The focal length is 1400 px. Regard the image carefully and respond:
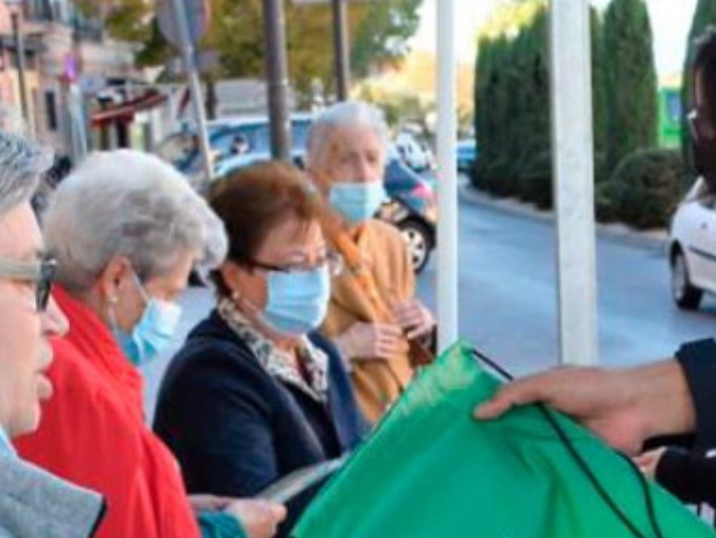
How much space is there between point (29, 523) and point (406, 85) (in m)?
65.0

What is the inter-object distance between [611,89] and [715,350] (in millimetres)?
24978

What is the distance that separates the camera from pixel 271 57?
10.3 m

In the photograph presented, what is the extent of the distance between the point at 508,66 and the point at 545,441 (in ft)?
110

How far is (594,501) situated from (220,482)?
185cm

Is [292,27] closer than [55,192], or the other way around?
[55,192]

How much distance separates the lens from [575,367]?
1752 millimetres

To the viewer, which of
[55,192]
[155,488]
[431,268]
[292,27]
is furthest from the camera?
[292,27]

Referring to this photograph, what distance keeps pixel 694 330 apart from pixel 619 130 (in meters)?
14.0

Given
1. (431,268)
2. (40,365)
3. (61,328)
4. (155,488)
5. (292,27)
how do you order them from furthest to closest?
(292,27) → (431,268) → (155,488) → (61,328) → (40,365)

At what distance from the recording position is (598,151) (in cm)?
2644

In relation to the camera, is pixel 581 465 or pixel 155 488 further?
pixel 155 488

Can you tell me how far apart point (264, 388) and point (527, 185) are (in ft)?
96.6

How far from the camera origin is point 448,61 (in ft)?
6.80

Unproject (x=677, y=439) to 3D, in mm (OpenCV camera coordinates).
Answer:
(422, 225, 1816)

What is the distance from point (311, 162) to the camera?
5863mm

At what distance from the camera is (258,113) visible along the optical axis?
74.5 feet

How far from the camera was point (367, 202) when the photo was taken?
562 cm

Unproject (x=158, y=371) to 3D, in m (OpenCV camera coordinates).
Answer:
(-1.48, 0.77, 10.73)

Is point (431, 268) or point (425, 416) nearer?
point (425, 416)

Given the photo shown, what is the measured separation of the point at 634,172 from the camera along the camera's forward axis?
75.3 feet

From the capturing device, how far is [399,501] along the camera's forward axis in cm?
162

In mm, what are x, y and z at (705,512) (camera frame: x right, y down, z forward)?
(626, 440, 2467)
